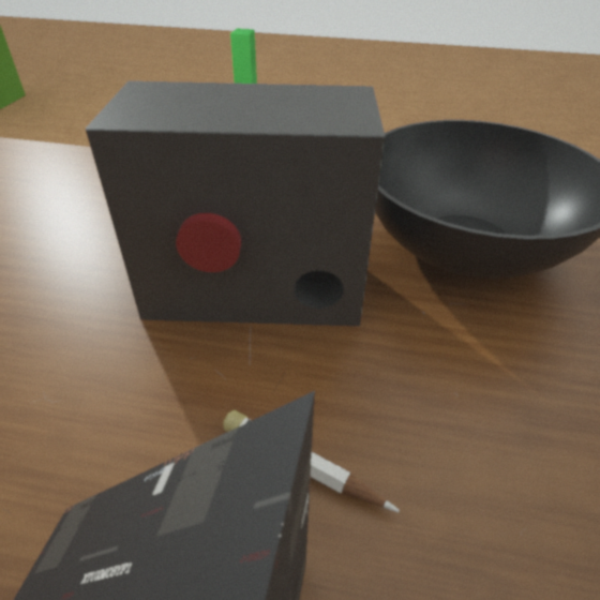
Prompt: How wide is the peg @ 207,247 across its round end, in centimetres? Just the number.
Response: 3.2

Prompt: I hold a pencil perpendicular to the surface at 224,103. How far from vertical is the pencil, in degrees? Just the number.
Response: 0

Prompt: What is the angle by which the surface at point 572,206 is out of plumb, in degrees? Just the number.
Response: 32

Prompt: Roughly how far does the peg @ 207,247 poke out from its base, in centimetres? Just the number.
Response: 0.7

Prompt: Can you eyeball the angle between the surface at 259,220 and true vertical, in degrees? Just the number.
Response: 0

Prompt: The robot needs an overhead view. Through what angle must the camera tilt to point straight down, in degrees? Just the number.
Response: 48

